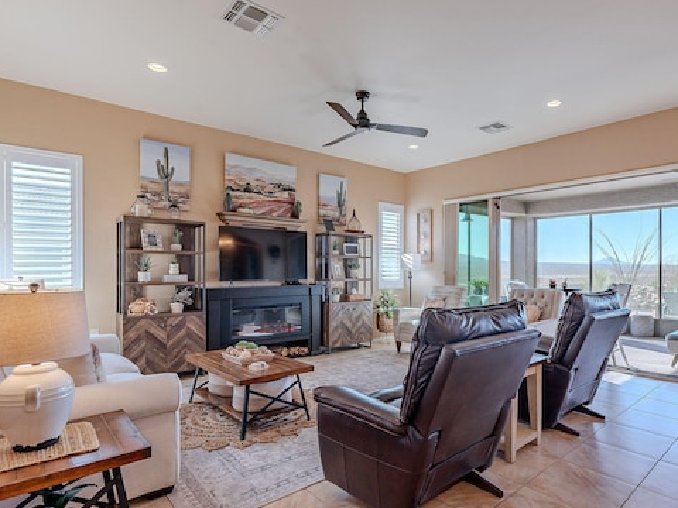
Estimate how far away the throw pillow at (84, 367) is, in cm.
223.0
